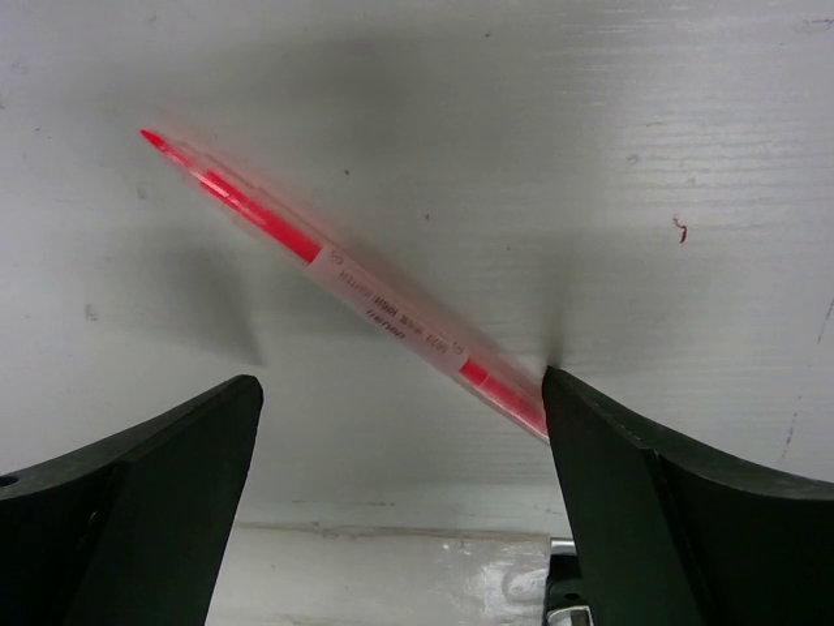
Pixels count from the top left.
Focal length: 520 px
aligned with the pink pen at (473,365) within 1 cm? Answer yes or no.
no
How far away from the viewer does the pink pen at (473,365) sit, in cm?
14.5
